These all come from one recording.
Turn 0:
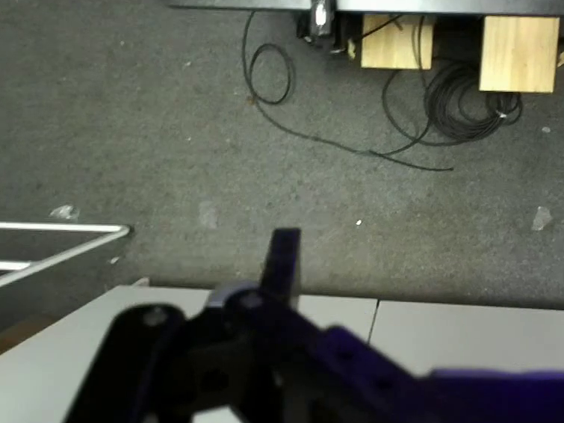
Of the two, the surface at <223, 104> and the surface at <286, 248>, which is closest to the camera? The surface at <286, 248>.
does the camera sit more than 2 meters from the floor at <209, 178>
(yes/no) No.
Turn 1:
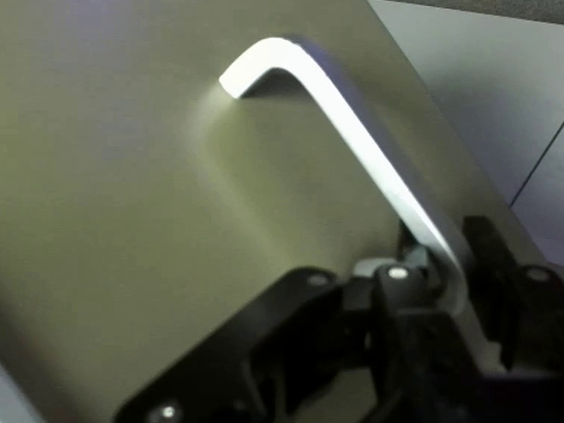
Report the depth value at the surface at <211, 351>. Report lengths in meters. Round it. 0.1 meters.
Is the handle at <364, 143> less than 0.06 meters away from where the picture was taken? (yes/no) No.
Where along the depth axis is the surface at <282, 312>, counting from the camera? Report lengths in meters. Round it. 0.1 meters.
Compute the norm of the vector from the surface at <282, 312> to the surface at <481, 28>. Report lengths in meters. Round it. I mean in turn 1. 1.0 meters.
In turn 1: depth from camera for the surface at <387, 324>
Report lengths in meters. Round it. 0.1 meters.
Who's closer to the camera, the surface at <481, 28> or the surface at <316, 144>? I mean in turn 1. The surface at <316, 144>.
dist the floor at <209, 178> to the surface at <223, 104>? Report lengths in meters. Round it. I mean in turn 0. 0.2 meters.
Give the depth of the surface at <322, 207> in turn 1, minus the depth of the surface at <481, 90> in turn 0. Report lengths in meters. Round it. -1.0 meters.
